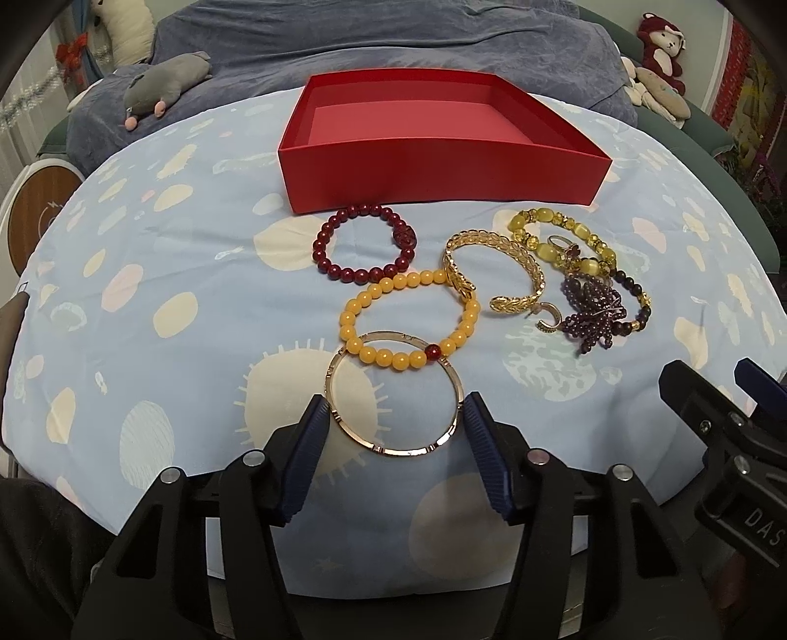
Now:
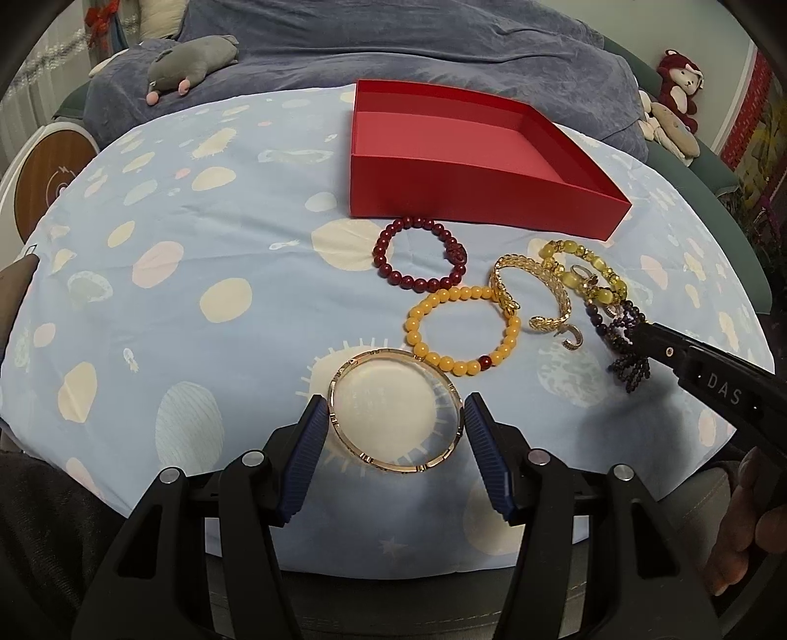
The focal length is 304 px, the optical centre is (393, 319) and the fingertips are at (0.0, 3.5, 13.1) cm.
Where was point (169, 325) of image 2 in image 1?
[130, 345]
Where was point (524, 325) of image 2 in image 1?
[484, 308]
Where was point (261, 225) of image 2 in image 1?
[209, 236]
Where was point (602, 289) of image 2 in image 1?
[586, 259]
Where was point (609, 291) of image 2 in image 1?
[595, 261]
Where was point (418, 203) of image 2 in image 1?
[367, 189]
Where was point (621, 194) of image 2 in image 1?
[601, 152]
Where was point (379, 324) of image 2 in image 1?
[315, 324]
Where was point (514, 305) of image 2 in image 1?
[469, 286]
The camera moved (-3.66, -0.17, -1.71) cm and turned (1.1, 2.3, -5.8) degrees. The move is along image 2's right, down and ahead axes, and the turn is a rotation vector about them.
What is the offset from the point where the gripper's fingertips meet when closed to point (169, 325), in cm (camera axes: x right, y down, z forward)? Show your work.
In image 1: (130, 345)
Lens distortion: too large to triangulate
Estimated depth: about 14.6 cm
Right of the camera: about -13.5 cm
Down from the camera: about 0.3 cm
Offset = (right, down, depth) - fingertips = (-13.5, 0.3, 14.6) - (0.0, 3.5, 13.1) = (-13.5, -3.2, 1.5) cm
Between the fingers? no
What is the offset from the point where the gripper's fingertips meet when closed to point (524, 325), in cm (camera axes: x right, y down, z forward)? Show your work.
In image 1: (484, 308)
Lens distortion: too large to triangulate
Estimated depth: about 17.1 cm
Right of the camera: about 7.9 cm
Down from the camera: about 0.3 cm
Offset = (right, down, depth) - fingertips = (7.9, 0.3, 17.1) - (0.0, 3.5, 13.1) = (7.9, -3.2, 4.0) cm
Between the fingers? no
